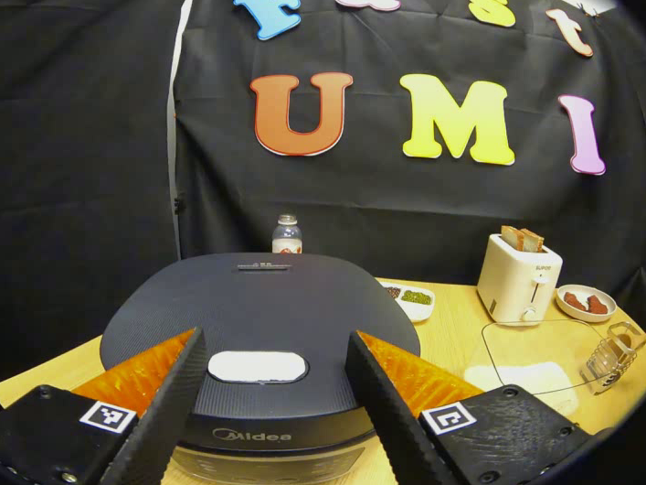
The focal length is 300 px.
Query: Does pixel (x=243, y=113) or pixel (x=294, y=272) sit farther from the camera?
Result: pixel (x=243, y=113)
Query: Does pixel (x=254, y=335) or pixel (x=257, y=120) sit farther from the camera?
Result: pixel (x=257, y=120)
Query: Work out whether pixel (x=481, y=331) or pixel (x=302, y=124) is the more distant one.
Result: pixel (x=302, y=124)
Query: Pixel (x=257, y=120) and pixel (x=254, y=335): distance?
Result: around 79.2 cm
